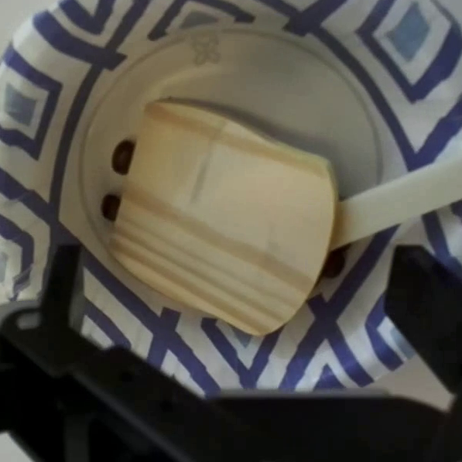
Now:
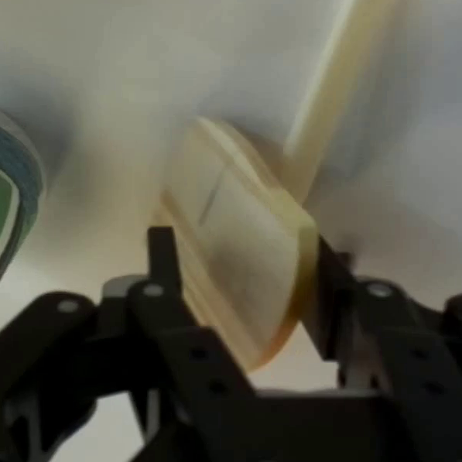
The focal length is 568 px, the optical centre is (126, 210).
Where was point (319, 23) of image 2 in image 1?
out of view
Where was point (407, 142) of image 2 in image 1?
out of view
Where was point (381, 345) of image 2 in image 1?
on the gripper
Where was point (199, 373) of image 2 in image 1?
on the gripper
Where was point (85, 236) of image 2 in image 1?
out of view
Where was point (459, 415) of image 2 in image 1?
on the gripper
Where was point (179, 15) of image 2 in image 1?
out of view
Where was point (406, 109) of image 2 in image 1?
out of view
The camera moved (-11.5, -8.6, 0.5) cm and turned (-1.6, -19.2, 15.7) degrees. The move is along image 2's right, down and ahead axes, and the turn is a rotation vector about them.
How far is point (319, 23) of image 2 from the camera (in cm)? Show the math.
Same point in image 1: out of view, so can't triangulate
Depth by eye: about 16.0 cm
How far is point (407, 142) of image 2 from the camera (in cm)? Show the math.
Same point in image 1: out of view, so can't triangulate
Depth by eye: about 16.8 cm
